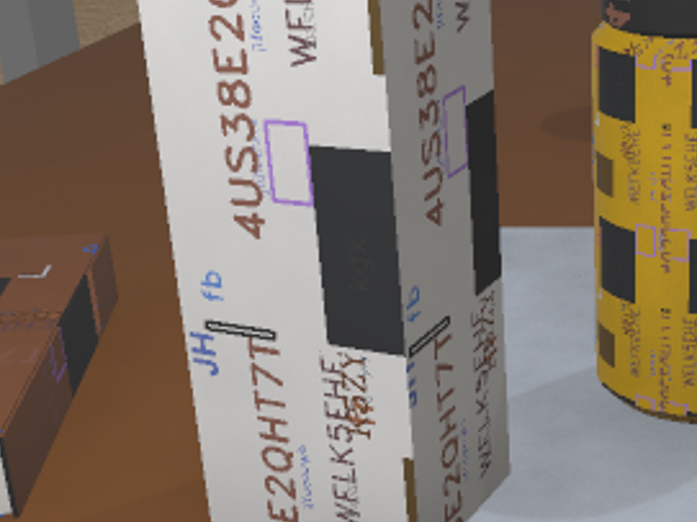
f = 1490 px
Operator: Does the spot at [163, 361] or the box at [333, 204] sit farther from the camera? Tell me briefly.
Robot: The spot at [163, 361], by depth.
Operator: Need to know if the spot at [677, 212] is further from the camera than the spot at [230, 24].
Robot: yes
Operator: 300 millimetres: is the spot at [217, 453] farther than that from the camera?
Robot: yes
Operator: does the camera sit more than 220 millimetres from the spot at [315, 423]
Robot: yes
Operator: Camera distance of the spot at [405, 268]? Report lengths in millimeters. Tell me briefly.
Robot: About 404 millimetres from the camera.
